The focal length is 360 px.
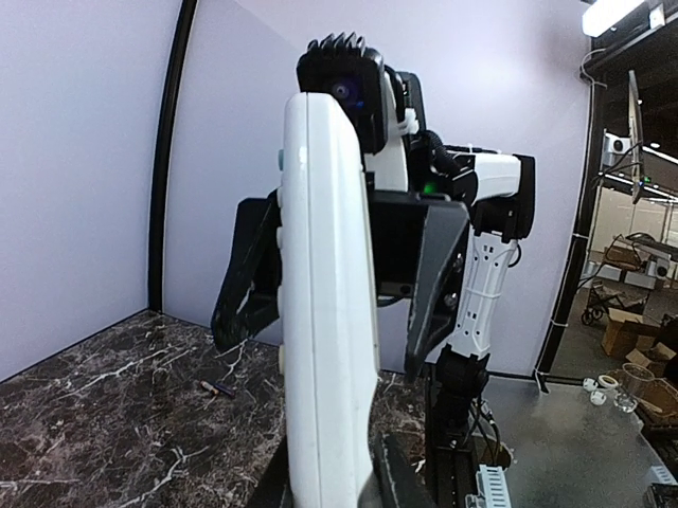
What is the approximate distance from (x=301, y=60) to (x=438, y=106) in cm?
64.1

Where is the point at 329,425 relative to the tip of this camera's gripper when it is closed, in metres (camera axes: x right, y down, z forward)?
(-0.003, -0.021, -0.027)

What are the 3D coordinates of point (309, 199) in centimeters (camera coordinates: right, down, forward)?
(-0.5, -1.3, 8.2)

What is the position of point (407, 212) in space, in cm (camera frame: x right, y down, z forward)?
(3.8, -2.2, 17.7)

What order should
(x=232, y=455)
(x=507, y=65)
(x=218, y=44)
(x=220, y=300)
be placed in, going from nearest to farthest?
(x=220, y=300), (x=232, y=455), (x=507, y=65), (x=218, y=44)

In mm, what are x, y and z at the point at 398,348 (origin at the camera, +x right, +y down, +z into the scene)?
(157, 213, 807)

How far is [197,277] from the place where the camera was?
91.1 centimetres

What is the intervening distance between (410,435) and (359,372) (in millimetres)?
559

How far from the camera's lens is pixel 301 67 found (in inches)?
5.82

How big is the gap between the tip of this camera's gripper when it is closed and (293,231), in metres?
0.062

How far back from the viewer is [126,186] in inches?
30.11

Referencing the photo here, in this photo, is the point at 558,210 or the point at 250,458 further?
the point at 558,210

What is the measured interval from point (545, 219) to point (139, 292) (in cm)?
100.6

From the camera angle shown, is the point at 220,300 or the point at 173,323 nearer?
the point at 220,300

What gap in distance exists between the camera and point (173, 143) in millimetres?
857

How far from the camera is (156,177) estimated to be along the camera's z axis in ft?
2.812

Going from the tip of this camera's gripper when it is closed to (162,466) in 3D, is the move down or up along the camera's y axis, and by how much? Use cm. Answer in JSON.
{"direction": "down", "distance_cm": 22.7}

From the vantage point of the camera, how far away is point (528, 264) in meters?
0.715

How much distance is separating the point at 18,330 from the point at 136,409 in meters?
0.295

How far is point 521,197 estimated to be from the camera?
45.5cm

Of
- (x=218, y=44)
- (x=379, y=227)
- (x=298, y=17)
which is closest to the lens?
(x=379, y=227)

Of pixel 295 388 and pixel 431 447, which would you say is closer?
pixel 295 388

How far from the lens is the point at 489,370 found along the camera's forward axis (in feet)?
2.564

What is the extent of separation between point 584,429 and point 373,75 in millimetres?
763

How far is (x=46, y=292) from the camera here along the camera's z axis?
1.853 ft

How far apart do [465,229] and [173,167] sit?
0.881m

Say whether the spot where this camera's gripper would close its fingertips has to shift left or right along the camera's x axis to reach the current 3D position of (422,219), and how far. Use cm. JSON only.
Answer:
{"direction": "right", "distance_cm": 4.3}
